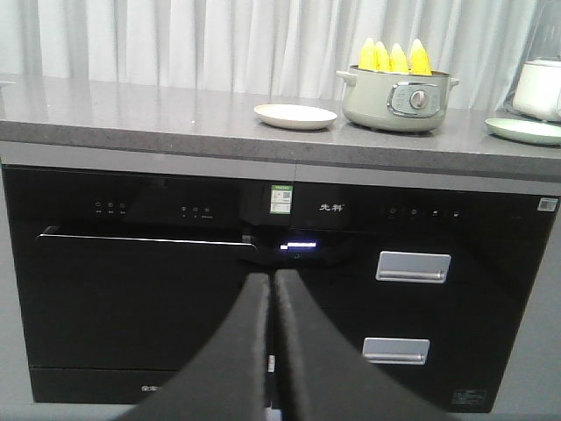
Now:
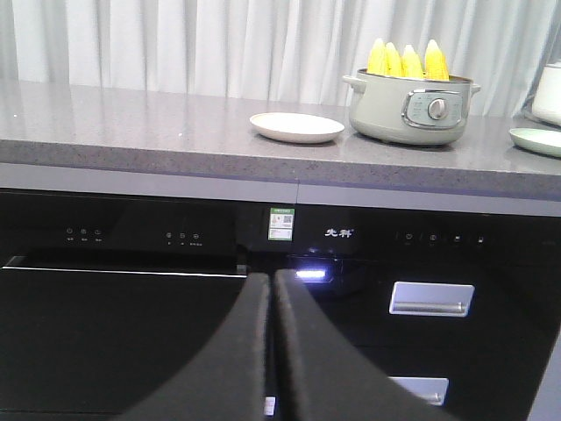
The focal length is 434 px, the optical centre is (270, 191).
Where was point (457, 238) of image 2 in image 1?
[435, 212]
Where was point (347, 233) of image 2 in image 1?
[339, 208]
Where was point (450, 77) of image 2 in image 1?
[432, 72]
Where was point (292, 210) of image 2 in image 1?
[290, 187]
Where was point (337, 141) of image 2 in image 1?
[330, 128]
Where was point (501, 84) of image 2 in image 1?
[485, 80]
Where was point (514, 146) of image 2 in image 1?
[491, 134]
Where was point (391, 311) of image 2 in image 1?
[377, 278]
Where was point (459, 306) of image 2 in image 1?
[438, 274]
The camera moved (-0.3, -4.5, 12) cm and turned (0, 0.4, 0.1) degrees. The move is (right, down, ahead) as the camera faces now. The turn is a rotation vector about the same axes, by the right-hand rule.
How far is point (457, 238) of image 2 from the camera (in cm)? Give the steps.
Match in image 1: (435, 212)
Lens distortion: small
Without the rotation = (435, 212) rotated by (0, -0.4, -0.1) degrees = (432, 212)
Disparity in y = 212 - 238 = -26 px
Pixels from centre = 212 - 191 = 21 px
Depth = (focal length * move down - pixels from centre * move ahead) / disparity = (434 * (-4.5) - 21 * 12) / (-26) = (-1953 - 252) / (-26) = -2205 / (-26) = 84.8 cm
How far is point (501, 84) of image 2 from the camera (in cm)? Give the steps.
Match in image 1: (485, 80)
Lens distortion: small
Without the rotation = (485, 80) rotated by (0, -0.4, -0.1) degrees = (481, 80)
Disparity in x = 481 - 501 = -20 px
Pixels from centre = 481 - 270 = 211 px
Depth = (focal length * move right - pixels from centre * move ahead) / disparity = (434 * (-0.3) - 211 * 12) / (-20) = (-130.2 - 2532) / (-20) = -2662.2 / (-20) = 133.1 cm
